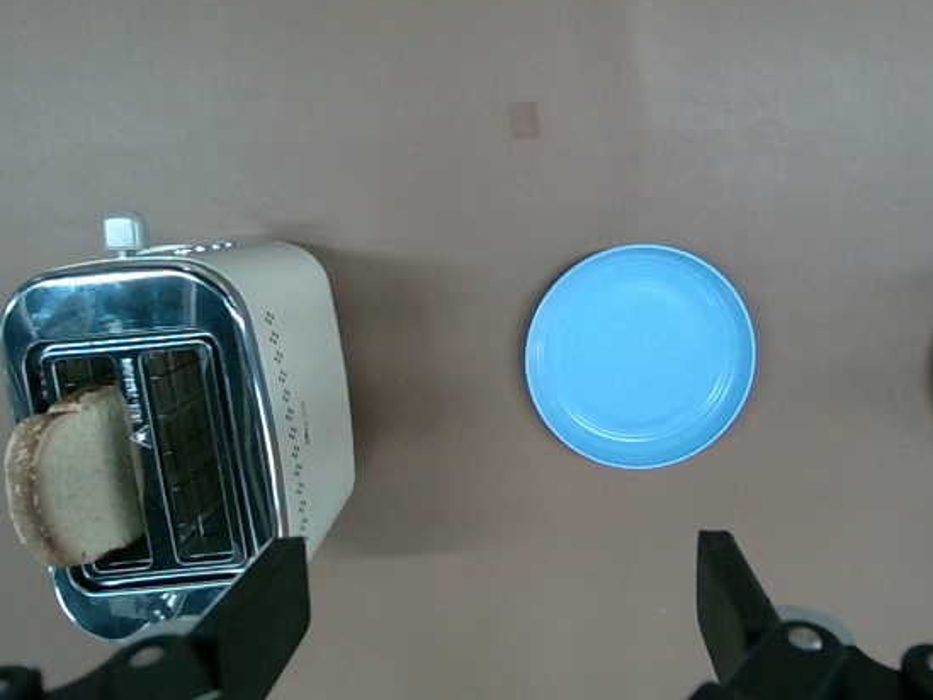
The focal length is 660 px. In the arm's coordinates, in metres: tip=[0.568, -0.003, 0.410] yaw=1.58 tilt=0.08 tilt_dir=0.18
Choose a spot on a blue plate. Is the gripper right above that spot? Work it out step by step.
Blue plate: at (639, 357)
Going straight down, the gripper lands at: (531, 290)
Offset right in the image ≈ 0.094 m
Offset up in the image ≈ -0.061 m
Image right, in the arm's axes = (cos(yaw), sin(yaw)) = (cos(1.58), sin(1.58)) = (-0.009, 1.000)
Image up, in the arm's axes = (-sin(yaw), cos(yaw)) = (-1.000, -0.009)
Move = offset right × image right + offset up × image up = 0.094 × (-0.009, 1.000) + (-0.061) × (-1.000, -0.009) = (0.060, 0.095) m
New position = tip + move = (0.568, -0.003) + (0.060, 0.095) = (0.628, 0.092) m
Length of the move = √(0.060² + 0.095²) = 0.112 m
Lined up (within 0.02 m)? 0.112 ≥ 0.02, so no
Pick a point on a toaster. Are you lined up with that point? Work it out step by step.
Toaster: at (294, 395)
Going straight down, the gripper lands at: (531, 290)
Offset right in the image ≈ -0.160 m
Offset up in the image ≈ -0.048 m
Image right, in the arm's axes = (cos(yaw), sin(yaw)) = (cos(1.58), sin(1.58)) = (-0.009, 1.000)
Image up, in the arm's axes = (-sin(yaw), cos(yaw)) = (-1.000, -0.009)
Move = offset right × image right + offset up × image up = -0.160 × (-0.009, 1.000) + (-0.048) × (-1.000, -0.009) = (0.049, -0.160) m
New position = tip + move = (0.568, -0.003) + (0.049, -0.160) = (0.617, -0.163) m
Length of the move = √(0.049² + (-0.160)²) = 0.167 m
Lined up (within 0.02 m)? 0.167 ≥ 0.02, so no
